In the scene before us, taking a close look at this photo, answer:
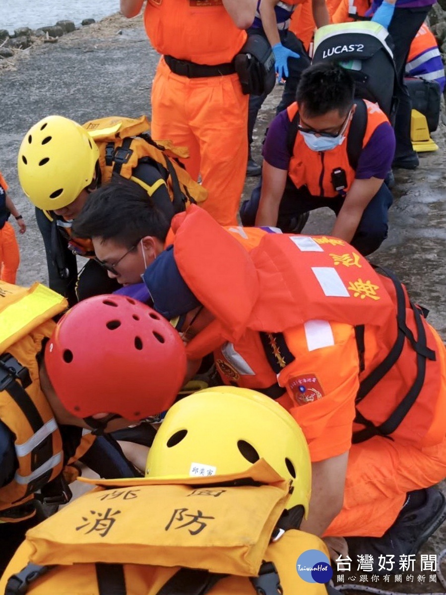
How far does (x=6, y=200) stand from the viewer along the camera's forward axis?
4.49 meters

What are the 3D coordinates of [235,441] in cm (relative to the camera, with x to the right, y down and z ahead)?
(4, 39, 184)

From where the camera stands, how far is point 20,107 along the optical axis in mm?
7973

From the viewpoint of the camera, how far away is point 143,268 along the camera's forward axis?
2.98 meters

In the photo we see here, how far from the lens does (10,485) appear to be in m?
2.23

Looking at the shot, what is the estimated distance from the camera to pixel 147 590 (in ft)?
4.35

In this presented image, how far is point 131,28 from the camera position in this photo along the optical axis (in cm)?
1113

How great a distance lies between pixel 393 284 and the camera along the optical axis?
264 centimetres

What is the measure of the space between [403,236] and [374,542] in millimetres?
2758

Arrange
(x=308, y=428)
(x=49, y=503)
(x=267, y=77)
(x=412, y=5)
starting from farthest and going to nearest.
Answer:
(x=412, y=5) > (x=267, y=77) > (x=49, y=503) > (x=308, y=428)

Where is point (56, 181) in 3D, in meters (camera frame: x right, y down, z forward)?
(-0.80, -0.56, 3.23)

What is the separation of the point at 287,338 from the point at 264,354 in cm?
18

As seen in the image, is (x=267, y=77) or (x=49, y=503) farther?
(x=267, y=77)

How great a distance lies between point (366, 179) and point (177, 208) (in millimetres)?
1290

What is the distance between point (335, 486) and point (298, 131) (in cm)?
235

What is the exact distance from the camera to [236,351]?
246 cm

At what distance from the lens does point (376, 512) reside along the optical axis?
2730 mm

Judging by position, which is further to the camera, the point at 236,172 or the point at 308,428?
the point at 236,172

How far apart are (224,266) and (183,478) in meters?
0.88

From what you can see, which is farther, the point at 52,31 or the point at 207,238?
the point at 52,31

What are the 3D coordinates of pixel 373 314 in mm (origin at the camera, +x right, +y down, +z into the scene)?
(513, 58, 2301)

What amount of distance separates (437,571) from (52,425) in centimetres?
162

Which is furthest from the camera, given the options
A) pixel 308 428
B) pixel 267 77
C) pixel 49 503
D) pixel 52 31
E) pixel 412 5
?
pixel 52 31
